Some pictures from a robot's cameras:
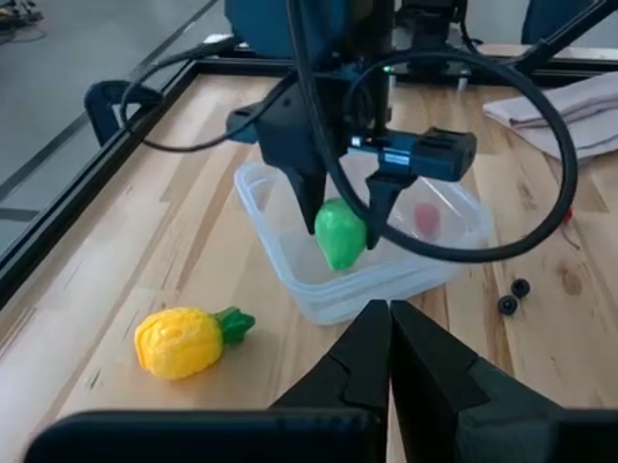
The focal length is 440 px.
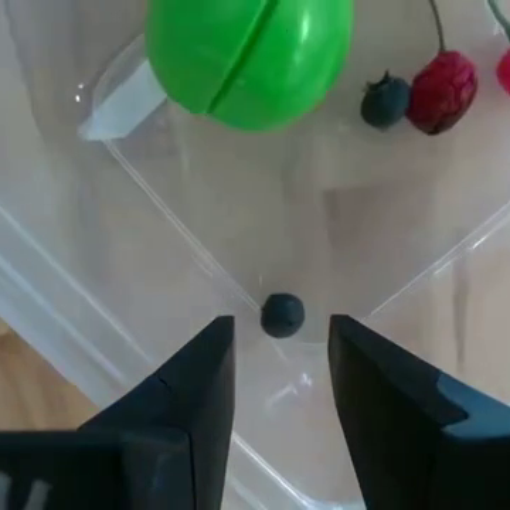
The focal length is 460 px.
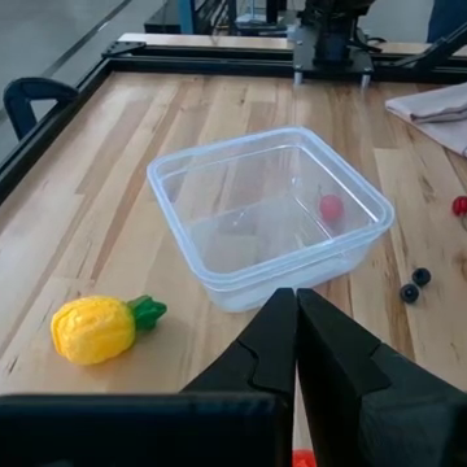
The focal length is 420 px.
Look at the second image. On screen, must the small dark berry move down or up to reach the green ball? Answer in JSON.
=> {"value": "up"}
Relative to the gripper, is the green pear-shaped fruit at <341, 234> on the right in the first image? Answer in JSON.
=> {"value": false}
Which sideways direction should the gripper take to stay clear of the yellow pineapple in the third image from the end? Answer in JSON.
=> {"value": "right"}
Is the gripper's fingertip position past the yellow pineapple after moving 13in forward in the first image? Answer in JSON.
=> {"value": true}
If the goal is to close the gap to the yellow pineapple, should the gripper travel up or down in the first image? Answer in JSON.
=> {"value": "down"}
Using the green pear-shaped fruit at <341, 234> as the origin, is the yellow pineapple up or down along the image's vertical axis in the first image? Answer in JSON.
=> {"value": "down"}
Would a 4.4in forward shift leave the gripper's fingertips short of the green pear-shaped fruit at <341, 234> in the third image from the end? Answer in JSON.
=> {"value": true}
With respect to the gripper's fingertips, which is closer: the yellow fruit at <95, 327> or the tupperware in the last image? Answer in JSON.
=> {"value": "yellow fruit"}
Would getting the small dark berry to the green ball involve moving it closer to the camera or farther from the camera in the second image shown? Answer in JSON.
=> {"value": "closer"}
